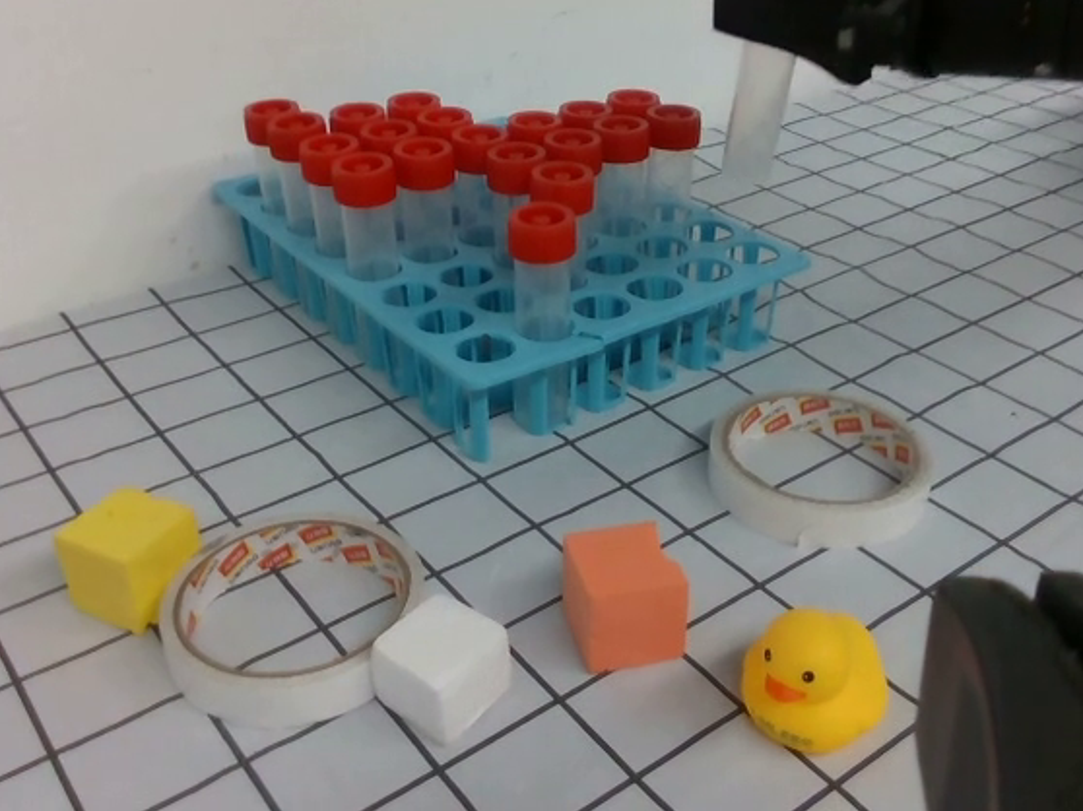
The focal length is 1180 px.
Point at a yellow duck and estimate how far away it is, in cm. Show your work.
Location: (814, 689)
Endpoints: (742, 681), (886, 681)
Size in pixels = 886 - 742 = 144 px
Actual size ~ 4.7 cm
Depth = focal length * actual size / size in pixels = 1180 * 4.7 / 144 = 38.5 cm
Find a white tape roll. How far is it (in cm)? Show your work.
Location: (802, 522)
Endpoints: (709, 469), (930, 469)
Size in pixels = 930 - 709 = 221 px
Actual size ~ 9.3 cm
Depth = focal length * actual size / size in pixels = 1180 * 9.3 / 221 = 49.7 cm
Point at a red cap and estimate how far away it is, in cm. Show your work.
Location: (538, 231)
Endpoints: (509, 232), (575, 232)
Size in pixels = 575 - 509 = 66 px
Actual size ~ 2.8 cm
Depth = focal length * actual size / size in pixels = 1180 * 2.8 / 66 = 50.1 cm
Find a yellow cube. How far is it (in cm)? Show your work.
Location: (125, 548)
Endpoints: (84, 612), (154, 497)
Size in pixels = sqrt((154 - 84)**2 + (612 - 497)**2) = 135 px
Actual size ~ 4.8 cm
Depth = focal length * actual size / size in pixels = 1180 * 4.8 / 135 = 42.0 cm
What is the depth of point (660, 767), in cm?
38.3
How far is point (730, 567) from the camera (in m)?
0.47
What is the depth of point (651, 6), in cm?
85.4
